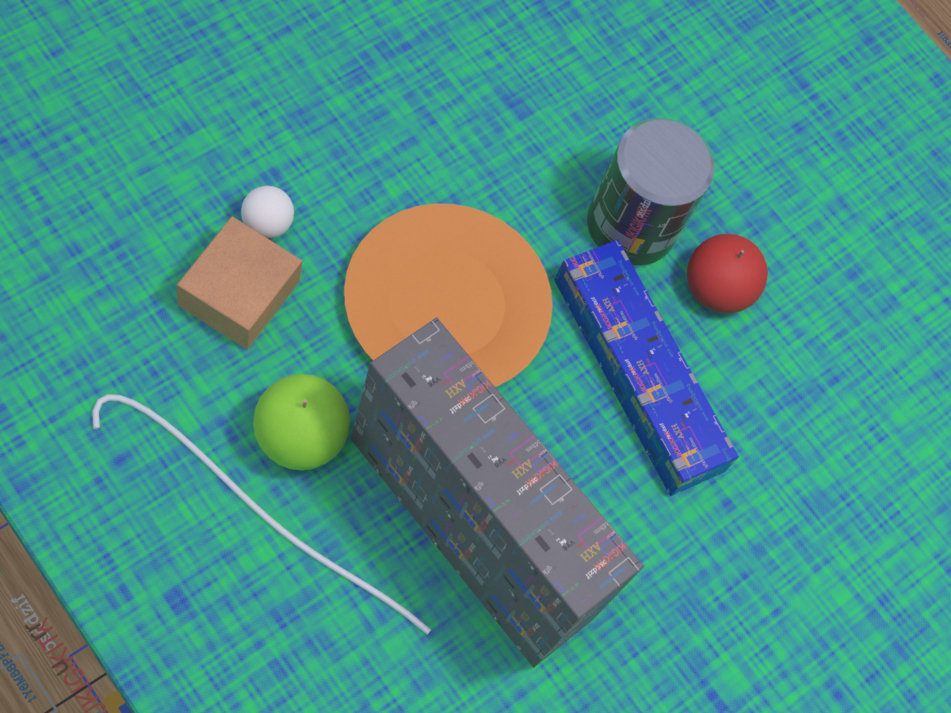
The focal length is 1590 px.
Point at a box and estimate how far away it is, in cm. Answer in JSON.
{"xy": [645, 367], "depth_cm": 118.7}
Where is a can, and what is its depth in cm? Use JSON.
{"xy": [651, 188], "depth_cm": 116.2}
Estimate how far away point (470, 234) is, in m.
1.237
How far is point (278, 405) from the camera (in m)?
1.106
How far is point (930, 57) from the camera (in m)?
1.388
